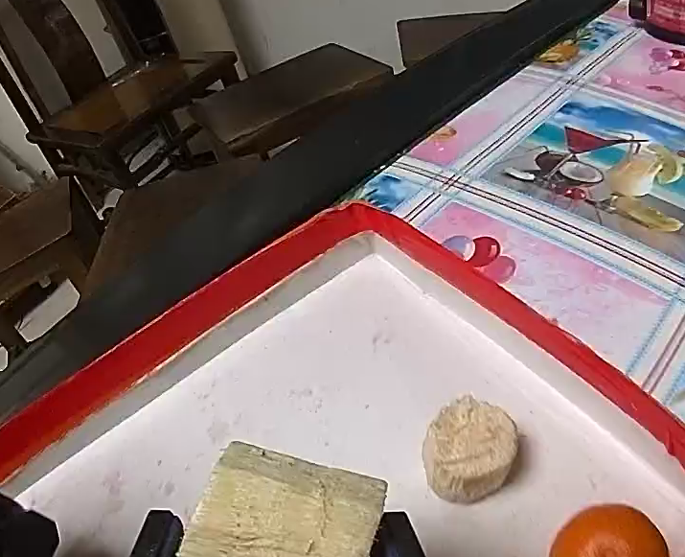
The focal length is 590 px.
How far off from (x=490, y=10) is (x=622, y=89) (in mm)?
1124

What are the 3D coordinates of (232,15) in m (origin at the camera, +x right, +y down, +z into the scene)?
(-0.365, -0.959, 1.954)

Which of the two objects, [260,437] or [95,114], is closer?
[260,437]

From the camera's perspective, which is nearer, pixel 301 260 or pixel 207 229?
pixel 301 260

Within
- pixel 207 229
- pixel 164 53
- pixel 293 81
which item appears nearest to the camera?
pixel 207 229

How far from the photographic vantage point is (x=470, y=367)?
0.223 meters

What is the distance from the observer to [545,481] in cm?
18.3

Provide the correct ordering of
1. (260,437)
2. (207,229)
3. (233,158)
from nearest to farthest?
(260,437) < (207,229) < (233,158)

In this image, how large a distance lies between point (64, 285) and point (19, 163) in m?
0.506

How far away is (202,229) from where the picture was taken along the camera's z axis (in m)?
0.333

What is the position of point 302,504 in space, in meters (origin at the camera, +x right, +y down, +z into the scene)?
(-0.007, 0.043, 0.108)

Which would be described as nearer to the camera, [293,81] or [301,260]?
[301,260]

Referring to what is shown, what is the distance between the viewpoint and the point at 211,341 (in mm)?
253

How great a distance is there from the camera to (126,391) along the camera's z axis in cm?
23.8

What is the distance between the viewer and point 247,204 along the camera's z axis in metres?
0.342

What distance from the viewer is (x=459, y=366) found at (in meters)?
0.224

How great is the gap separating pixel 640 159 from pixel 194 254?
0.259 meters

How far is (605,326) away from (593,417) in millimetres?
50

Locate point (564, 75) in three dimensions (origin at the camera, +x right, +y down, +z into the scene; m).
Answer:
(0.163, -0.152, 0.392)

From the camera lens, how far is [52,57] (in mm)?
1357

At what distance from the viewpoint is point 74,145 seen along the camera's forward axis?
1253 mm

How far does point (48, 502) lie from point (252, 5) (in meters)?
1.941

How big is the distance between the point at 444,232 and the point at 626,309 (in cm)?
9.8
